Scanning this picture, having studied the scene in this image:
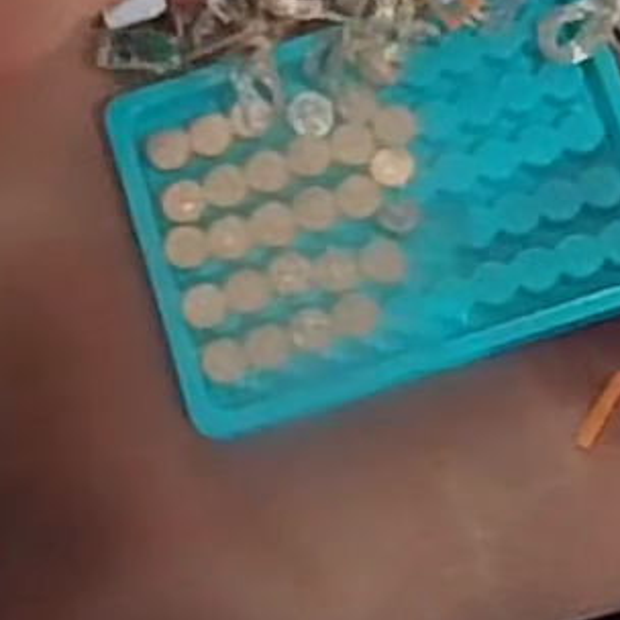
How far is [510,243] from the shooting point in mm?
356

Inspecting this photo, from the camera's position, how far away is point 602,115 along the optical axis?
36.2 cm

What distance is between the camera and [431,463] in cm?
34.9

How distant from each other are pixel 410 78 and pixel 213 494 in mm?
121

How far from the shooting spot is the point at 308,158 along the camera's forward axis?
360 mm

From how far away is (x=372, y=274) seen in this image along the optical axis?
1.155ft

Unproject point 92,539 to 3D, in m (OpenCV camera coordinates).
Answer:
(-0.055, 0.059, 0.352)

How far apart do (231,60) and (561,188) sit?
0.306ft

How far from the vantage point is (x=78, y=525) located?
1.155 ft

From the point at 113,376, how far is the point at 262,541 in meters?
0.06

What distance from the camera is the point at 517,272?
353 mm

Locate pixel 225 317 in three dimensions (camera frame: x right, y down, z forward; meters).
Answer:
(-0.021, 0.002, 0.352)

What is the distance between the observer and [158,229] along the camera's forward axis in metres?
0.36

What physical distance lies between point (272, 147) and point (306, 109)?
0.01 meters

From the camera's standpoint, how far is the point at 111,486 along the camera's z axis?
0.35 metres

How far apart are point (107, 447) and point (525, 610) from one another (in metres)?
0.11

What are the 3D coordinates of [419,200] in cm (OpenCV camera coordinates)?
(2.8, -2.8, 35.9)

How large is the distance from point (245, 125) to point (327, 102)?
22 mm
